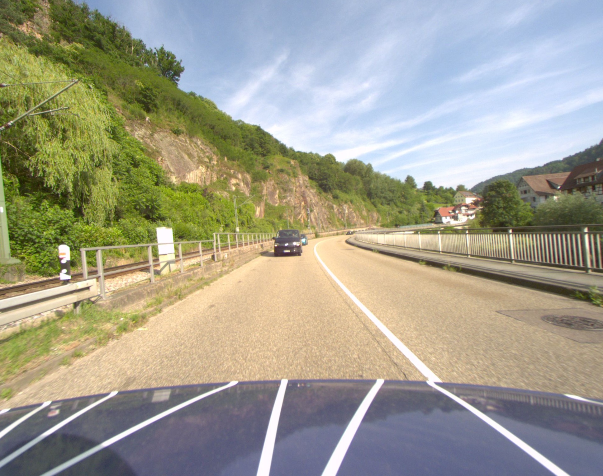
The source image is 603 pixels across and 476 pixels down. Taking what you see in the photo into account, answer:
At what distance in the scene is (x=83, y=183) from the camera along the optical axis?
57.7 ft

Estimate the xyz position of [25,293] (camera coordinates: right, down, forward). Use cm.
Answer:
(-834, 167, 799)

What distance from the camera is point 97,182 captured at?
1806cm

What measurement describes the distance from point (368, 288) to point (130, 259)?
15556mm

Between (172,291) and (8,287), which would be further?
(8,287)

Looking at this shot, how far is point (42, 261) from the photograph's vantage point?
10938mm

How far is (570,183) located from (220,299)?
328 ft

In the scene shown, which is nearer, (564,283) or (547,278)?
(564,283)

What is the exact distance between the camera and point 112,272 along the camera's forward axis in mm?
12263

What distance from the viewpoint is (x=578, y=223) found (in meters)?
39.0

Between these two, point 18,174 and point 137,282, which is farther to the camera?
point 18,174

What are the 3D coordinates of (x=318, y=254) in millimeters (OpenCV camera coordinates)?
(1172, 1237, 21574)

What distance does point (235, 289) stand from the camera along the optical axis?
8.81 meters

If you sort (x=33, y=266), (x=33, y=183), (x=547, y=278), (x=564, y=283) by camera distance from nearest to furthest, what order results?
1. (x=564, y=283)
2. (x=547, y=278)
3. (x=33, y=266)
4. (x=33, y=183)

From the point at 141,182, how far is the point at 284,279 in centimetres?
2463

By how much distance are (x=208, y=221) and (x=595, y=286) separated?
33.9 metres

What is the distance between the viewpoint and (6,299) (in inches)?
291

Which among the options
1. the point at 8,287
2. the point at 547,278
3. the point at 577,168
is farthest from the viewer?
the point at 577,168

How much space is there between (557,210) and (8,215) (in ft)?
186

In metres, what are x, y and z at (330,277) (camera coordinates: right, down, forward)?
(1.01, 1.45, 10.45)

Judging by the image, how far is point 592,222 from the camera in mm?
39826

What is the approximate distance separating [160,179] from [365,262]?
35.6 metres

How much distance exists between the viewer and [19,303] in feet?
21.0
